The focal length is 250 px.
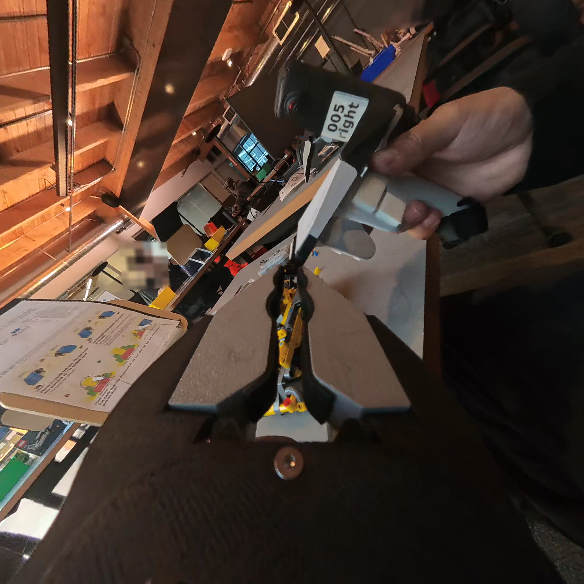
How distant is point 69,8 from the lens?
230.7cm

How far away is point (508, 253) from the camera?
96.5 centimetres

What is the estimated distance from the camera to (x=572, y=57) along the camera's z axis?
159 millimetres

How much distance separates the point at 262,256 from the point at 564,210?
1138mm

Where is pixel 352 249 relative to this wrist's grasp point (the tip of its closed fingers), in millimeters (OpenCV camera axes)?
(48, -18, 40)

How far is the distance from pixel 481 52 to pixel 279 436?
1.550 meters

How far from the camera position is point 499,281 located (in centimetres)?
32.0

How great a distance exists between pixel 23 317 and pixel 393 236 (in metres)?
0.872

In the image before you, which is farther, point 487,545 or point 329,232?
point 329,232

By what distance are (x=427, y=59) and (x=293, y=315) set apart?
122.06 inches

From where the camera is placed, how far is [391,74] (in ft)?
3.150

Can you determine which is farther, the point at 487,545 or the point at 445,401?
the point at 445,401

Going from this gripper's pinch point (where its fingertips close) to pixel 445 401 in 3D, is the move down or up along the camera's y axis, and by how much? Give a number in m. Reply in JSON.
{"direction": "down", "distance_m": 0.044}

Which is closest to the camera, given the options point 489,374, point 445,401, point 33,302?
point 445,401

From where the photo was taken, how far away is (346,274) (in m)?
0.368

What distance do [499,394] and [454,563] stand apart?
290 mm

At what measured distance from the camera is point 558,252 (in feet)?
2.737

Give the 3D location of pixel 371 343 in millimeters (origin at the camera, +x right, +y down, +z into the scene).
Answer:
(27, 17, 83)

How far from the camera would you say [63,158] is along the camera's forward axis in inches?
146.01

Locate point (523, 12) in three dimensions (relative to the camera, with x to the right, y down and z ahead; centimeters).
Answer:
(69.4, -83.5, 73.3)

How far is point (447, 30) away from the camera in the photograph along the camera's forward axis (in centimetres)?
203.6

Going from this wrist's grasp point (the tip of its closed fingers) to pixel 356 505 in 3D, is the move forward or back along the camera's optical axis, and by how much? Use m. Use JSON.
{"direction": "back", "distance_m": 0.108}

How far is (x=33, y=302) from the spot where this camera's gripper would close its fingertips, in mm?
877

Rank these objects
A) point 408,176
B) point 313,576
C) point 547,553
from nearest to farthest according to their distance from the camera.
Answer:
point 313,576 → point 408,176 → point 547,553

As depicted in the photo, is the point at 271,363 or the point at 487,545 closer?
the point at 487,545

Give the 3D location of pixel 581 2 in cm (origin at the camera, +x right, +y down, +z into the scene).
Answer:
(123.2, -123.3, 104.3)

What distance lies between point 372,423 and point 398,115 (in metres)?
0.218
